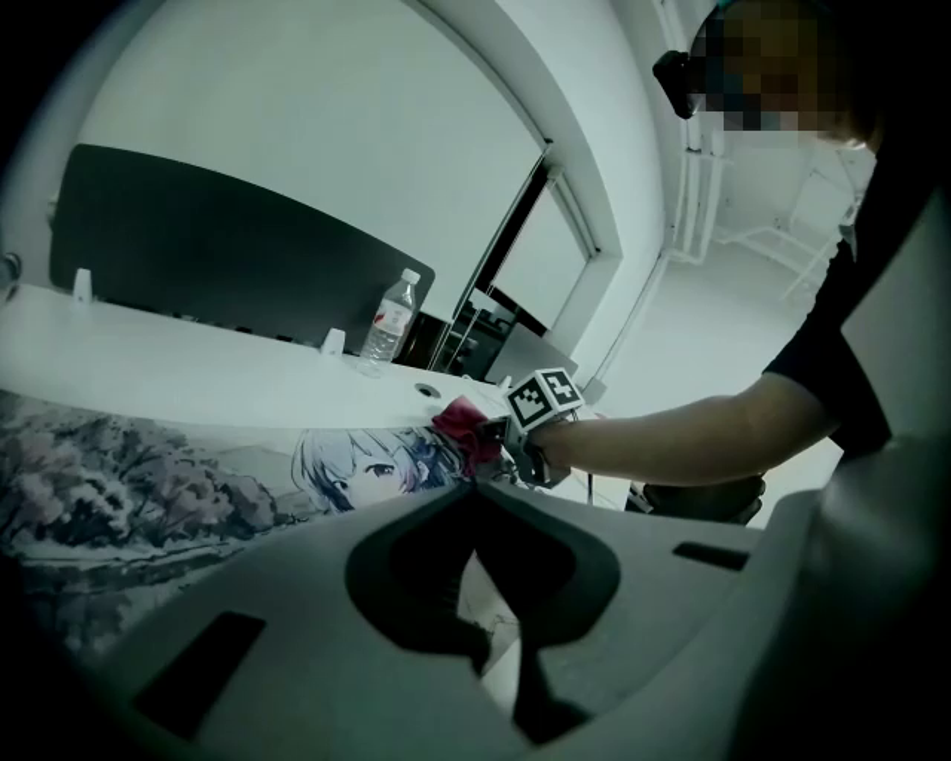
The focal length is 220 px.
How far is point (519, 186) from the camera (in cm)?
68.9
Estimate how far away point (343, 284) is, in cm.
37.6
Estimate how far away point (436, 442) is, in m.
0.361
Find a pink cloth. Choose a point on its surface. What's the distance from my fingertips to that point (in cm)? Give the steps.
Where the fingertips would meet: pixel (490, 480), depth ~ 11.0 cm
Pink cloth: pixel (461, 421), depth ~ 41.7 cm
Ahead = object depth - fingertip depth = 41.7 - 11.0 = 30.7 cm
Right of the fingertips ~ -3.3 cm
Down from the fingertips ~ 3.0 cm
Straight-line distance = sqrt(ahead**2 + right**2 + down**2) = sqrt(30.7**2 + (-3.3)**2 + 3.0**2) = 31.0 cm
